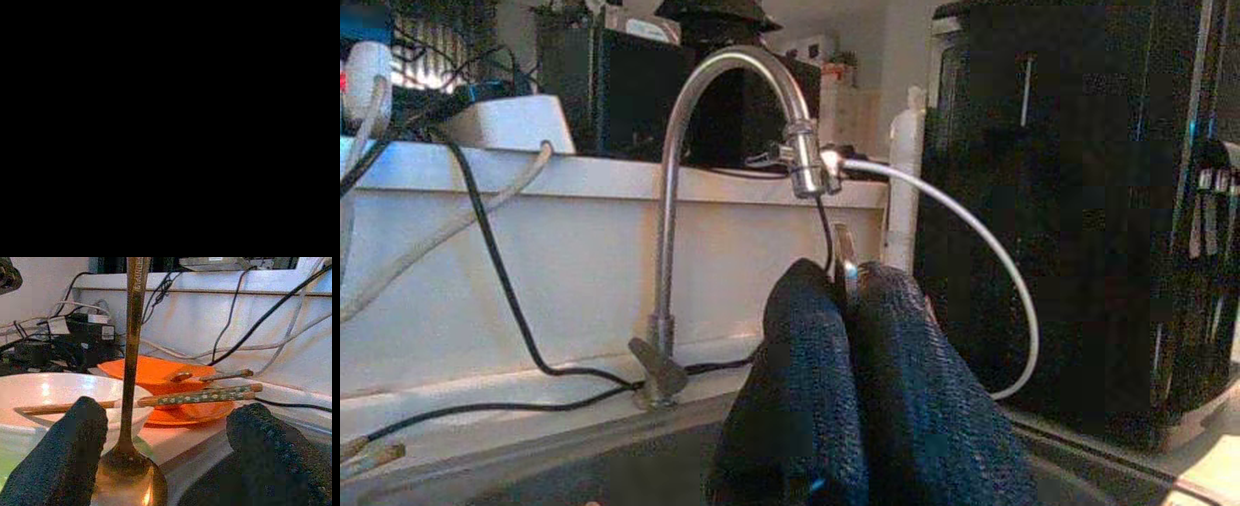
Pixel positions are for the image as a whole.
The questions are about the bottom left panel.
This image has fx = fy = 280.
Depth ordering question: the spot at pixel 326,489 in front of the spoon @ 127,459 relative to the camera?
Yes.
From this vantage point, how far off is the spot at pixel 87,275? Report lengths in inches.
31.6 in.
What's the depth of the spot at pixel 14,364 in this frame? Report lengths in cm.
52.3 cm.
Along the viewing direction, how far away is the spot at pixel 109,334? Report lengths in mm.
698 mm.
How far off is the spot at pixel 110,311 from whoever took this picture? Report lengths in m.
0.775 m.
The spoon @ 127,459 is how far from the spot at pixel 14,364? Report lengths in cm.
48.3 cm.
